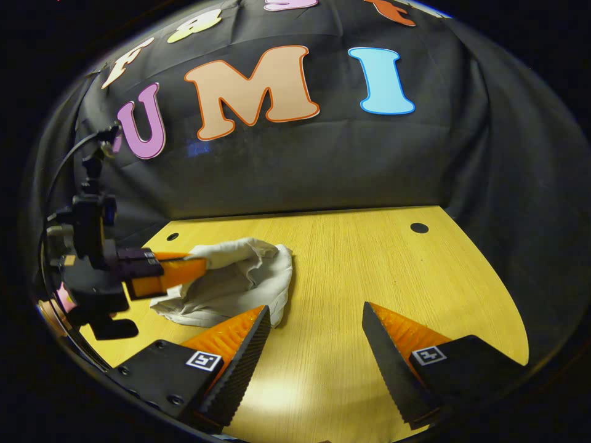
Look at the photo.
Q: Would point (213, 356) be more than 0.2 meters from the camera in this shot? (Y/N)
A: N
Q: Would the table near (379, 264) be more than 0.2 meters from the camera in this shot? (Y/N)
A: Y
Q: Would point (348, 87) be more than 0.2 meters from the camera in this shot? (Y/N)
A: Y
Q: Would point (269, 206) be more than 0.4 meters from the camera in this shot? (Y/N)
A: Y
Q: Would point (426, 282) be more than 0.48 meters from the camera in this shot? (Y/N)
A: N
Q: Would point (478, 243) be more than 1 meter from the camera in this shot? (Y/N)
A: N
